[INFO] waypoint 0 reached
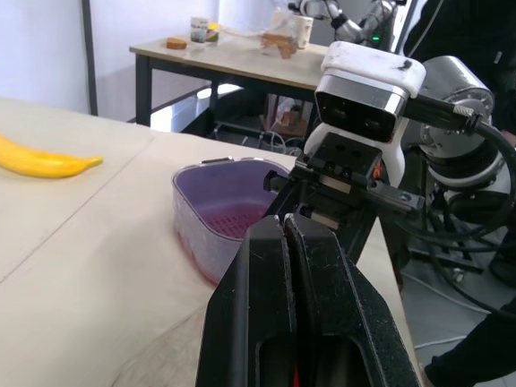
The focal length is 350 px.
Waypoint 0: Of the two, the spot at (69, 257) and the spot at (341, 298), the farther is the spot at (69, 257).
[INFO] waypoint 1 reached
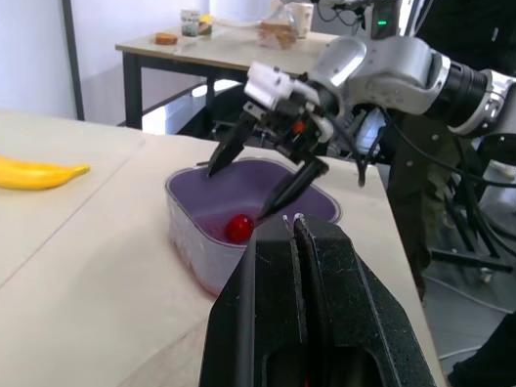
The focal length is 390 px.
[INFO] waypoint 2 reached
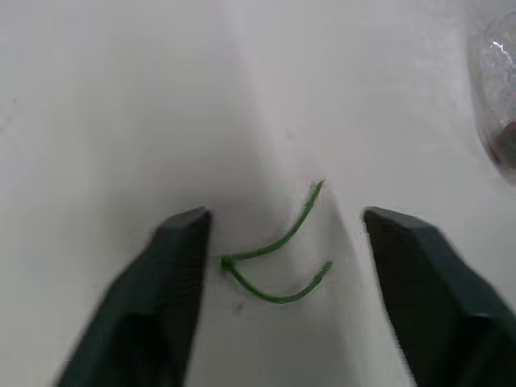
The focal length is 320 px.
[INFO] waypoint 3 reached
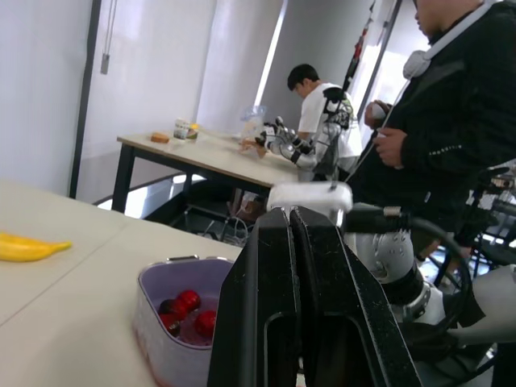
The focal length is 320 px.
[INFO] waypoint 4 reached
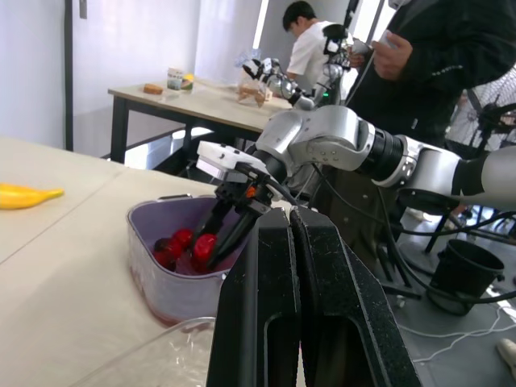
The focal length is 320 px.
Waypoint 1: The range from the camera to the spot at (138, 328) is 313 millimeters.
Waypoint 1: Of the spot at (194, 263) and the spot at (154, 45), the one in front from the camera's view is the spot at (194, 263).
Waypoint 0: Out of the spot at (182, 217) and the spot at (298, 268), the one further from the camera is the spot at (182, 217).
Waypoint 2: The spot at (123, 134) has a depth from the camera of 96 millimeters.
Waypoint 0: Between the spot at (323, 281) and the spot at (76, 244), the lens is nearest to the spot at (323, 281).
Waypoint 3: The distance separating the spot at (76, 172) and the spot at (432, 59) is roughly 1265 millimeters.
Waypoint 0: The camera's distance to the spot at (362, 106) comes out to 168 millimeters.
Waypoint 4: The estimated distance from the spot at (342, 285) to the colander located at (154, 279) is 271 millimeters.
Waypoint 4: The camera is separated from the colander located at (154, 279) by 298 millimeters.
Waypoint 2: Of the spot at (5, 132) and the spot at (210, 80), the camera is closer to the spot at (5, 132).
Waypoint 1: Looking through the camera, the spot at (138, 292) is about 348 millimeters away.
